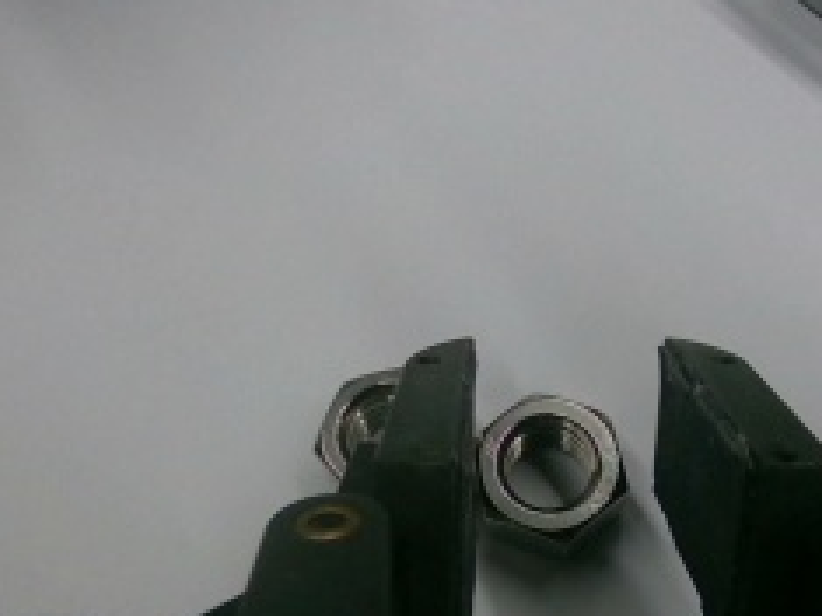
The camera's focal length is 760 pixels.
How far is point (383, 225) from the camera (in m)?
0.15
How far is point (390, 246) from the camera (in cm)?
14.6
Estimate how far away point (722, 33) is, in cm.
17.1
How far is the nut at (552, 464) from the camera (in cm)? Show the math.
Actual size ≈ 1.9 cm
Edge pixels: (552, 397), (552, 551)
Size in pixels = 551 − 397 = 154 px
Distance from the camera = focal length × actual size ÷ size in pixels = 760 × 1.9 ÷ 154 = 9.4 cm
